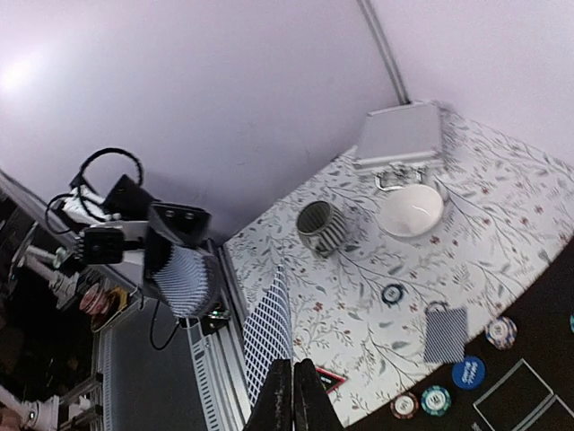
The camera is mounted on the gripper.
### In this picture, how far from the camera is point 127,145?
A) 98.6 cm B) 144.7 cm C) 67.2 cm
C) 67.2 cm

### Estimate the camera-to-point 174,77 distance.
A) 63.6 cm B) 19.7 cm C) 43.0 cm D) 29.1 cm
A) 63.6 cm

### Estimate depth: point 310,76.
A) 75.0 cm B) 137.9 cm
A) 75.0 cm

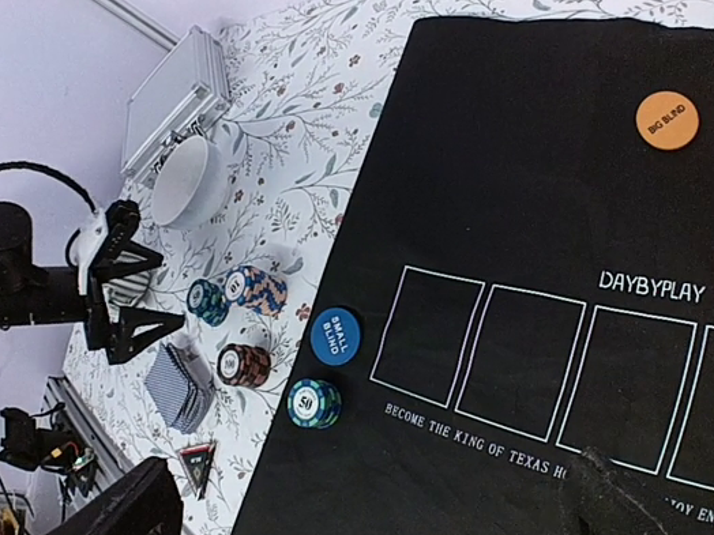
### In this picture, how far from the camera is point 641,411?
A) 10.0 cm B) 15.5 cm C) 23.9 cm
C) 23.9 cm

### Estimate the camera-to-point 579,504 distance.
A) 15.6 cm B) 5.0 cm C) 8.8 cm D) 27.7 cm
C) 8.8 cm

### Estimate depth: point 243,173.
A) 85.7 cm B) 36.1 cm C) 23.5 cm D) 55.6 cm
D) 55.6 cm

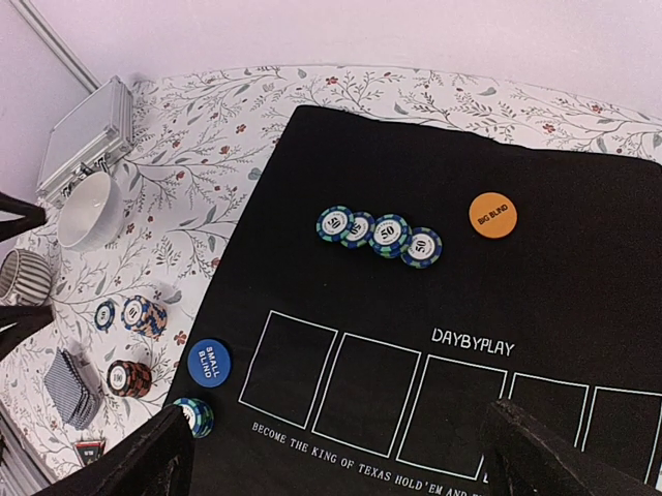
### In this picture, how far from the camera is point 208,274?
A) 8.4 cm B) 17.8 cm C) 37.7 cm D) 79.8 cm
C) 37.7 cm

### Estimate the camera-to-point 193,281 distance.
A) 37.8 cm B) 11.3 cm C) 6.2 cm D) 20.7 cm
A) 37.8 cm

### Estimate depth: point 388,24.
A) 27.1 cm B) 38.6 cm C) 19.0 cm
B) 38.6 cm

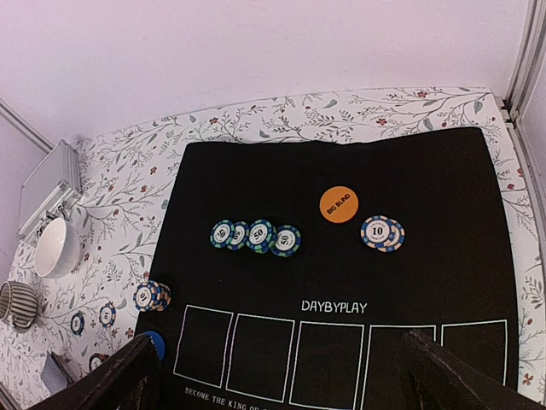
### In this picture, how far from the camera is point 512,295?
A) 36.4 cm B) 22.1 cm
B) 22.1 cm

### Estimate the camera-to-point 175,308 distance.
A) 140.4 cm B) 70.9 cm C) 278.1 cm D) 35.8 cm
D) 35.8 cm

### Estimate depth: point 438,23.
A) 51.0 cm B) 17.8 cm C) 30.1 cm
C) 30.1 cm

